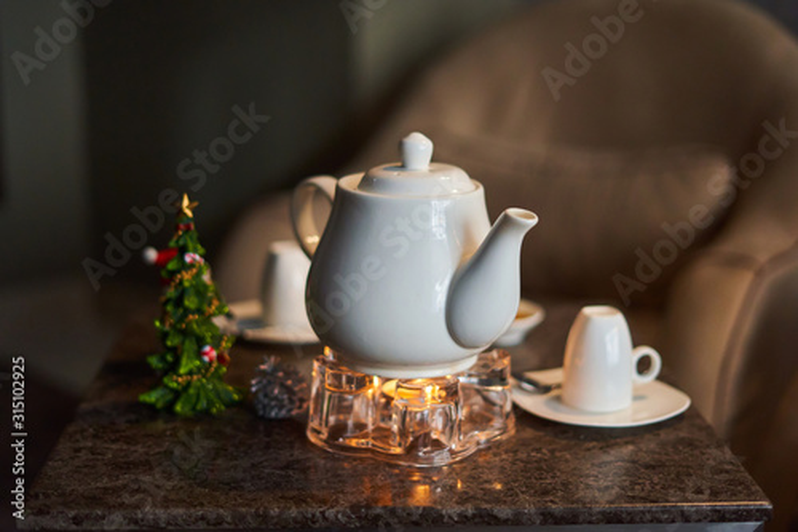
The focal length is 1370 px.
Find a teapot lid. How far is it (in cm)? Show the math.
Location: (415, 173)
Edge pixels: (366, 173), (470, 178)
Span in pixels = sqrt((470 - 366)^2 + (178 - 173)^2) = 104 px
Actual span ≈ 6.9 cm
Depth = focal length * actual span / span in pixels = 1370 * 6.9 / 104 = 90.9 cm
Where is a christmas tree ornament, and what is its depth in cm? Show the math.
Location: (189, 328)
Edge pixels: (184, 195), (195, 414)
Span in pixels = sqrt((195 - 184)^2 + (414 - 195)^2) = 219 px
Actual span ≈ 16.2 cm
Depth = focal length * actual span / span in pixels = 1370 * 16.2 / 219 = 101.3 cm
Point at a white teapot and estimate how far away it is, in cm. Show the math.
Location: (409, 267)
Edge pixels: (329, 178), (482, 347)
Span in pixels = sqrt((482 - 329)^2 + (347 - 178)^2) = 228 px
Actual span ≈ 14.8 cm
Depth = focal length * actual span / span in pixels = 1370 * 14.8 / 228 = 88.9 cm
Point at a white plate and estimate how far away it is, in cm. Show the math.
Location: (634, 416)
Edge pixels: (513, 400), (687, 408)
Span in pixels = sqrt((687 - 513)^2 + (408 - 400)^2) = 174 px
Actual span ≈ 12.8 cm
Depth = focal length * actual span / span in pixels = 1370 * 12.8 / 174 = 100.8 cm
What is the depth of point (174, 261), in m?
1.010
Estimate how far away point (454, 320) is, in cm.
88.3
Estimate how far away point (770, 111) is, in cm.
143.6
